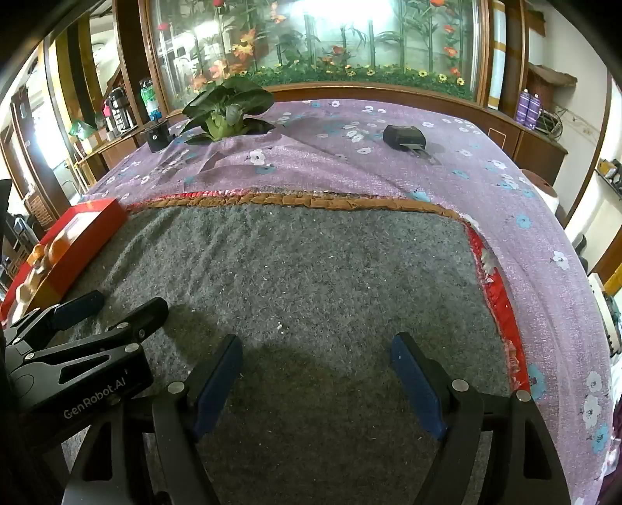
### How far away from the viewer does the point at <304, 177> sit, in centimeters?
22.5

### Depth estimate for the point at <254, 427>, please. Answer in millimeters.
96

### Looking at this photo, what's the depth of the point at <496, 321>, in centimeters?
11.3

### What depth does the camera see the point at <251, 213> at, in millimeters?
187

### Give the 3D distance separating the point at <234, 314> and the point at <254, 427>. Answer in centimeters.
6.6

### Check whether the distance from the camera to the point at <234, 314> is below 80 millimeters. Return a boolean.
false

